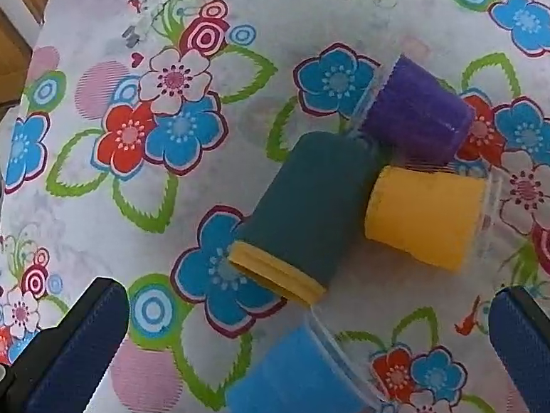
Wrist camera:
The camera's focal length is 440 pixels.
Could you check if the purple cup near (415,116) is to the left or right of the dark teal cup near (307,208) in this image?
Right
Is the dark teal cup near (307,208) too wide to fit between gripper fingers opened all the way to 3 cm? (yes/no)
Yes
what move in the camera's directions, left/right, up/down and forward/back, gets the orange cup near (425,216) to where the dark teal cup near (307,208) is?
Left 7.3 cm, up 0.4 cm and forward 1.1 cm
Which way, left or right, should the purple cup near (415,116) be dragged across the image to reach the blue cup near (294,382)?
Left
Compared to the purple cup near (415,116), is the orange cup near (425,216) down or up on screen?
Down
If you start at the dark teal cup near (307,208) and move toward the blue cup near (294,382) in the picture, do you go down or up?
Down
